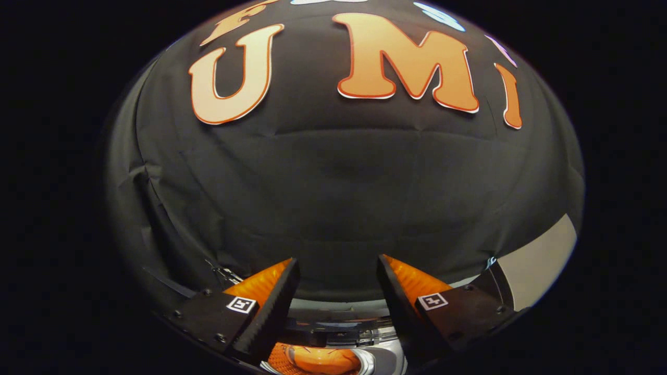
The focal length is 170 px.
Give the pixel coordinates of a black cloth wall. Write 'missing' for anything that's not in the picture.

<344, 177>

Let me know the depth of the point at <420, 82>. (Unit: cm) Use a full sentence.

The distance from the camera to the point at <420, 82> comes out to 27.7 centimetres.

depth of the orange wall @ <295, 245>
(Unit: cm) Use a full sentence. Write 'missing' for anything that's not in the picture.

missing

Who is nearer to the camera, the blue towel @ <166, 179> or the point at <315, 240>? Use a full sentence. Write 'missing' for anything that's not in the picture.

missing

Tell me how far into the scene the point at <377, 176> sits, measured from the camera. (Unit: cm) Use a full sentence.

In camera coordinates, the point at <377, 176> has a depth of 41.6 centimetres.

